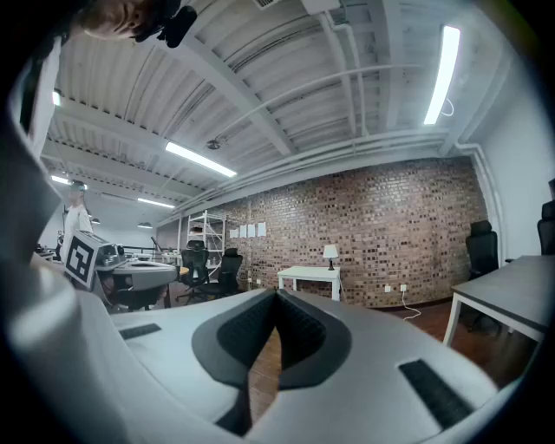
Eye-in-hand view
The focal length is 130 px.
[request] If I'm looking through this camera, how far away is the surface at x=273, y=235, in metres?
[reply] Looks like 2.555 metres.
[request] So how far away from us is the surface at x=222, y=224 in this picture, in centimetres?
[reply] Maybe 339.0 centimetres.
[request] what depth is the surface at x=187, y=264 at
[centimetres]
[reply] The surface at x=187, y=264 sits about 203.7 centimetres away.
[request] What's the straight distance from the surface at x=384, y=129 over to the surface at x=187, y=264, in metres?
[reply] About 3.893 metres.
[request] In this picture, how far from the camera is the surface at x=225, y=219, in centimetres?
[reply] I'd estimate 334.5 centimetres.
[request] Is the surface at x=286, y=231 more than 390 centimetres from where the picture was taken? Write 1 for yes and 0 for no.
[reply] 0
